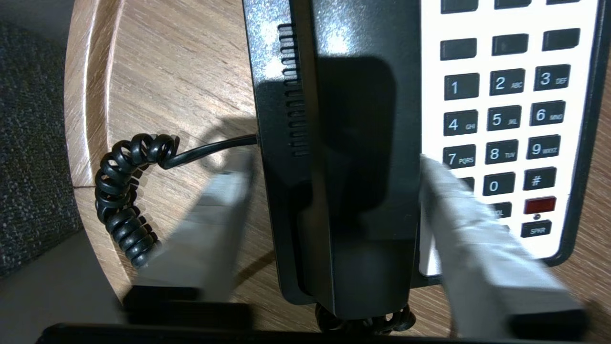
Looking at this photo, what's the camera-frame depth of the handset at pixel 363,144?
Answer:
10.2 cm from the camera.
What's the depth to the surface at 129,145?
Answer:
16.0 cm from the camera.
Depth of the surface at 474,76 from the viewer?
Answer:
Somewhere near 12.2 cm.
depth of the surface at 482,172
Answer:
Depth: 13.4 cm.
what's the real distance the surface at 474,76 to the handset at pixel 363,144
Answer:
My estimate is 5.9 cm.
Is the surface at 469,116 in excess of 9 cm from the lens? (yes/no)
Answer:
yes
